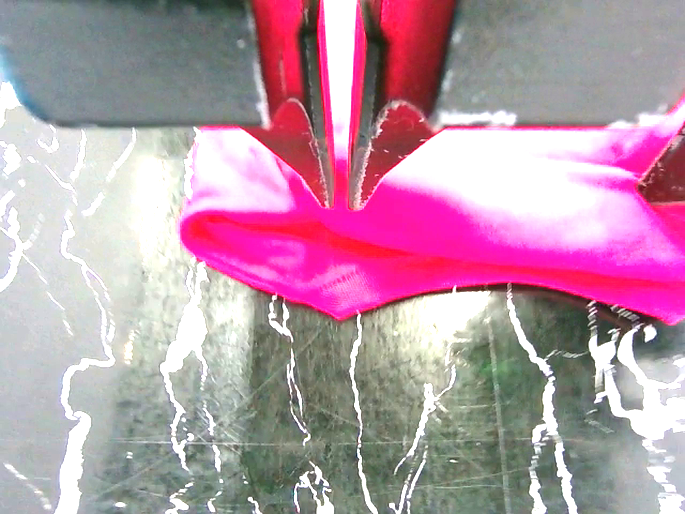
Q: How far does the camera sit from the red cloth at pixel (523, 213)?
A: ~17.5 cm
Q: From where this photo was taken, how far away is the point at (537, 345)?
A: ~17.6 cm
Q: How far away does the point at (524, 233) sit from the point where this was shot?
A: ~17.4 cm
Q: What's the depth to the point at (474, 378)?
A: ~17.0 cm
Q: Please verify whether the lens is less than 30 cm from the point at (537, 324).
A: Yep
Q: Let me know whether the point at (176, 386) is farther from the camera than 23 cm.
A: Nope
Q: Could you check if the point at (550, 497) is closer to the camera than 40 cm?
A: Yep
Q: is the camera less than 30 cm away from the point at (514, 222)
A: Yep
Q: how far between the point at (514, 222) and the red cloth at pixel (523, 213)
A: ~0.6 cm
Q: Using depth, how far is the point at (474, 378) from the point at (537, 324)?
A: ~3.8 cm
